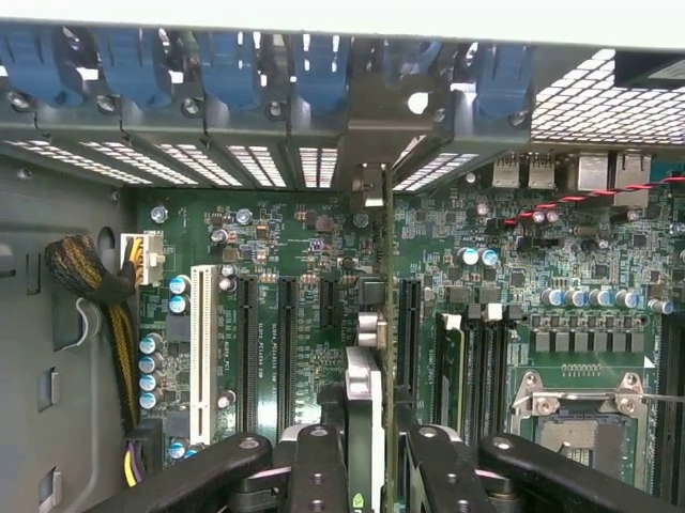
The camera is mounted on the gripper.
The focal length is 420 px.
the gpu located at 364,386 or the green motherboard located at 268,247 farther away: the green motherboard
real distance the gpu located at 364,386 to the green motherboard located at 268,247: 98 mm
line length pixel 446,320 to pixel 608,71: 120 mm
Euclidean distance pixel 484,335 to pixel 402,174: 103 mm
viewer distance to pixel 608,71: 111 mm
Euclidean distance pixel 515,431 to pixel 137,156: 219 mm
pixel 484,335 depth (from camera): 216 mm
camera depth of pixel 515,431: 221 mm
